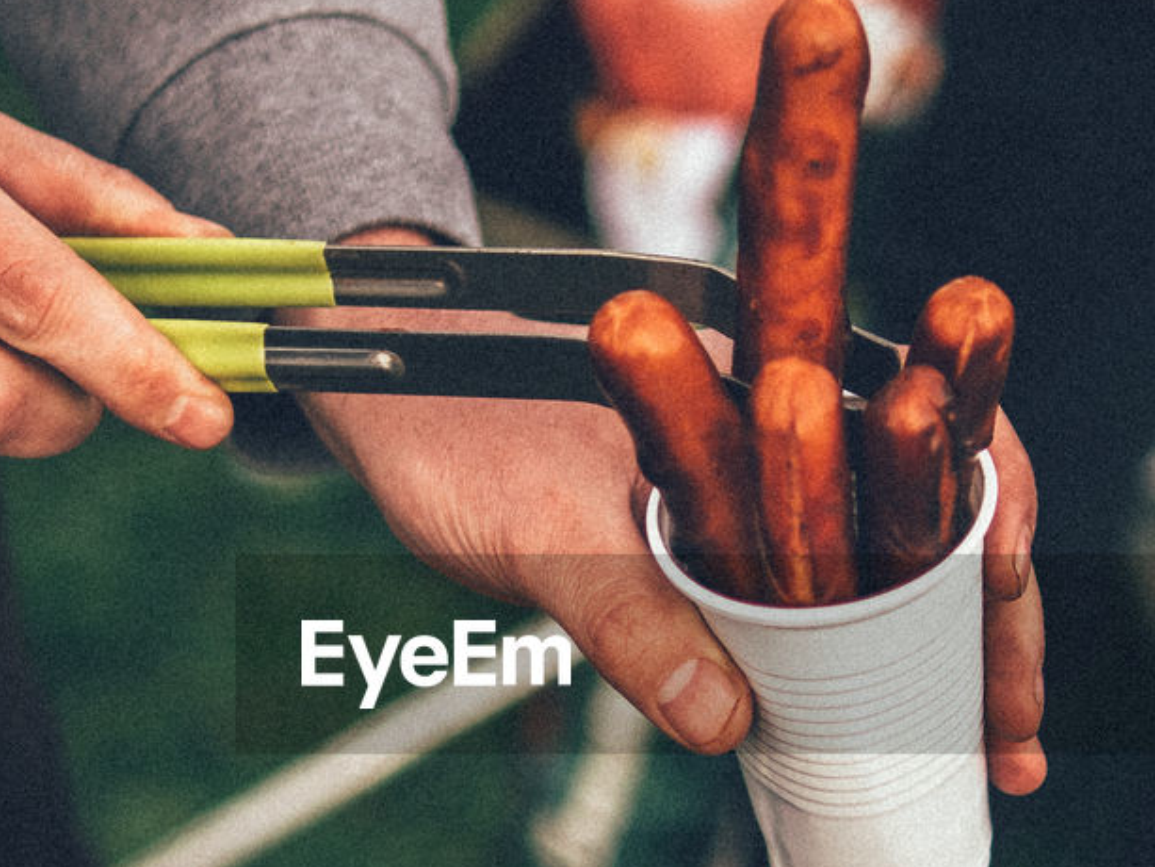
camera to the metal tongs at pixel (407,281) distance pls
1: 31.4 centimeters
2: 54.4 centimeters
2
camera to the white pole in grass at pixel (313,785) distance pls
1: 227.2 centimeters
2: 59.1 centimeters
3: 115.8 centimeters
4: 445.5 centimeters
3
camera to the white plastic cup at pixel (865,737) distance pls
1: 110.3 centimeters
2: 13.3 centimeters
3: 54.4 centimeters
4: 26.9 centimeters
3
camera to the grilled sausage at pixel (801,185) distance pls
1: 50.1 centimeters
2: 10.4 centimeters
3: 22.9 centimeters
1
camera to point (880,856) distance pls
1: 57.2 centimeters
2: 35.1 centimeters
1
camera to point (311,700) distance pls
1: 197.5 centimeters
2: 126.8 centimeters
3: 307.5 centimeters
2
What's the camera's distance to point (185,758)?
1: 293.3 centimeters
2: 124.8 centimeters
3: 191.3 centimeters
2
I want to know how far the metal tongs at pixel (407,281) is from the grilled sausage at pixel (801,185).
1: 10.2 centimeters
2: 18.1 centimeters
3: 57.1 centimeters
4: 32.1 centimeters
1
